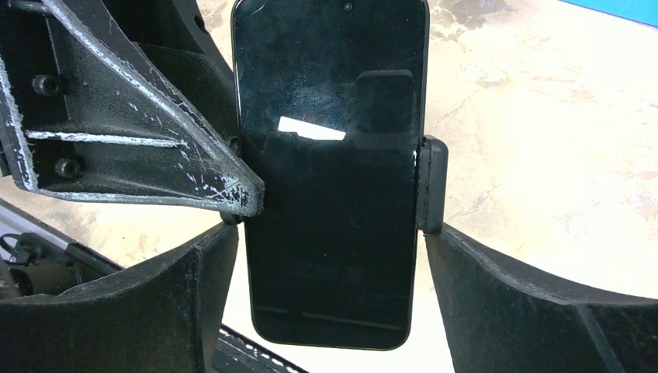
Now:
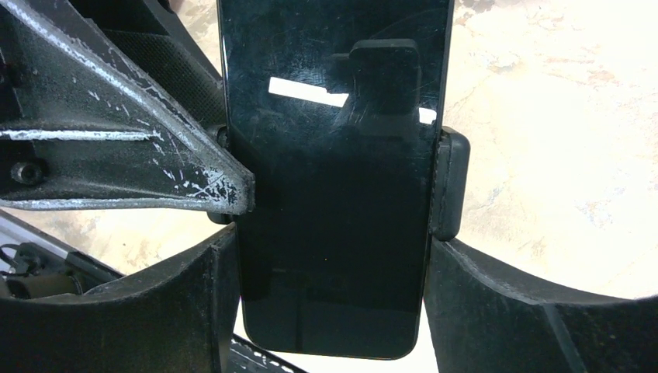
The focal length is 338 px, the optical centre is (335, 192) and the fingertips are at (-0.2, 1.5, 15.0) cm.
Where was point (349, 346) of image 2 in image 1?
[346, 337]
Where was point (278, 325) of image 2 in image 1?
[281, 316]
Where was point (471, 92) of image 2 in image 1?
[460, 105]
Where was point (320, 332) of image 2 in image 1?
[320, 324]
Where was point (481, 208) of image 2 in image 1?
[465, 215]
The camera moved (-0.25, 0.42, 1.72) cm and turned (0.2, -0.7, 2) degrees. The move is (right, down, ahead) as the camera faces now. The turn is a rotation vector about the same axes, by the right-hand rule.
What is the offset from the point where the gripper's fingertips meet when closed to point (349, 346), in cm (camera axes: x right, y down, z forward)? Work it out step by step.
In image 1: (346, 337)
Lens distortion: small
With the camera's turn undone = (346, 337) rotated by (-0.2, 0.7, -2) degrees = (355, 338)
Parallax in y = 338 - 346 = -8 px, too small to triangulate
Depth ≈ 13.4 cm
Right of the camera = (x - centre x) · depth / focal length = (349 - 335) · 13.4 / 338 = 0.6 cm
Down from the camera = (y - centre y) · depth / focal length = (346 - 192) · 13.4 / 338 = 6.1 cm
From the fingertips = (right, down, depth) - fingertips = (0.6, 6.1, 13.4) - (-0.2, 1.5, 15.0) = (0.8, 4.6, -1.6) cm
Between the fingers? maybe
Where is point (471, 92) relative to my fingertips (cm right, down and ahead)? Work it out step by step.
In image 1: (460, 105)
Lens distortion: small, but there's too little parallax to triangulate reliably
Depth ≈ 32.9 cm
Right of the camera = (x - centre x) · depth / focal length = (471 - 335) · 32.9 / 338 = 13.2 cm
Down from the camera = (y - centre y) · depth / focal length = (92 - 192) · 32.9 / 338 = -9.7 cm
From the fingertips = (right, down, depth) - fingertips = (13.2, -9.7, 32.9) - (-0.2, 1.5, 15.0) = (13.4, -11.2, 17.9) cm
Between the fingers? no
